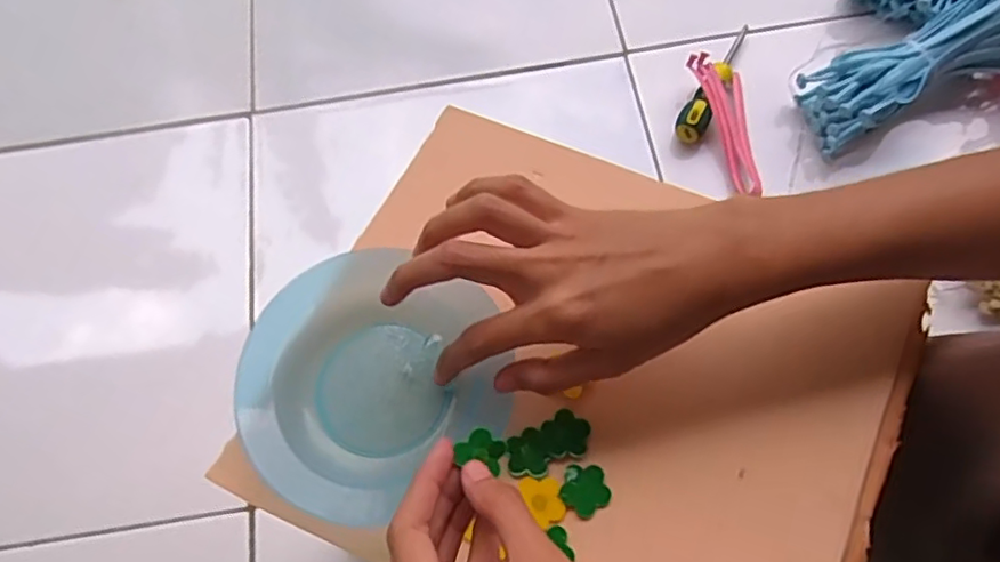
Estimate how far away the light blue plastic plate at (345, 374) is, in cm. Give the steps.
Endpoints: (380, 247), (380, 528)
Physical size ≈ 13.8 cm
Apparent size = 528 - 247 = 281 px
Focal length ≈ 690 px
Distance = focal length · physical size / apparent size = 690 · 13.8 / 281 = 33.9 cm
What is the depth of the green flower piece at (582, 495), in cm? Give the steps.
Endpoints: (587, 466), (587, 519)
Physical size ≈ 2.5 cm
Apparent size = 519 - 466 = 53 px
Distance = focal length · physical size / apparent size = 690 · 2.5 / 53 = 32.5 cm
